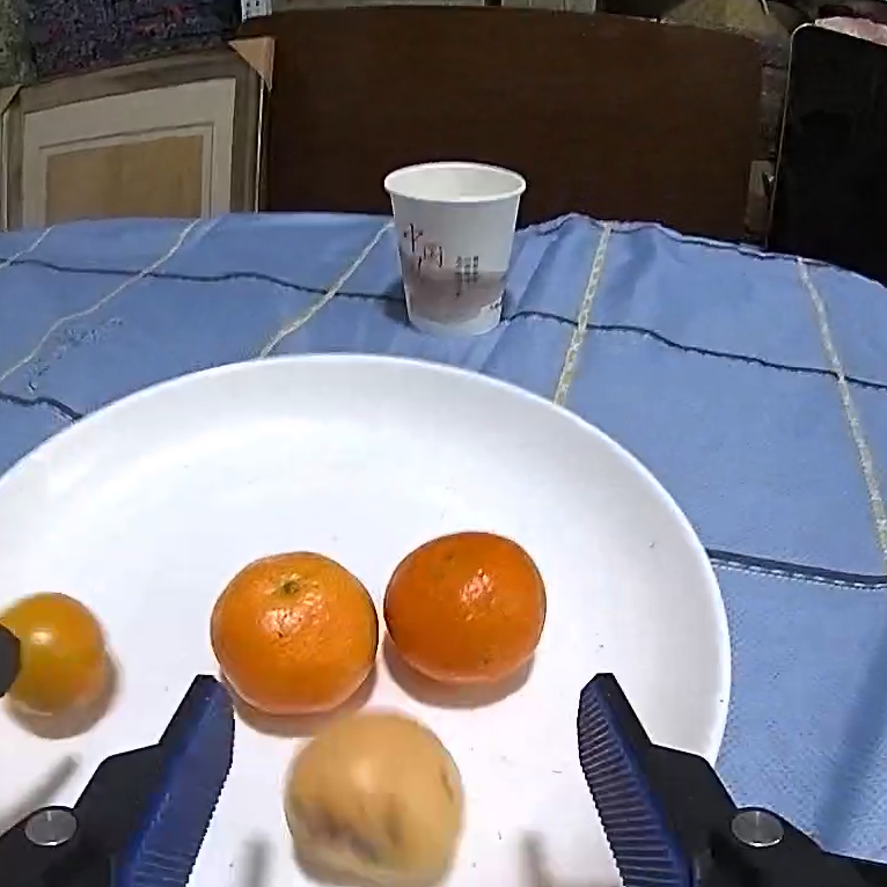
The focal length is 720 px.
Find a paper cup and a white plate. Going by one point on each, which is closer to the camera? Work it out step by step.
Paper cup: pixel (454, 247), depth ≈ 34.1 cm
White plate: pixel (197, 460), depth ≈ 27.9 cm
Compare the depths: 27.9 < 34.1
Closer to the camera: white plate
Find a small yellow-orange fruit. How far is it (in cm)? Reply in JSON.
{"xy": [52, 651], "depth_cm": 17.9}
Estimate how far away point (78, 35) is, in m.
1.166
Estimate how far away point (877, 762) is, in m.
0.172
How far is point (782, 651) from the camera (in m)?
0.219
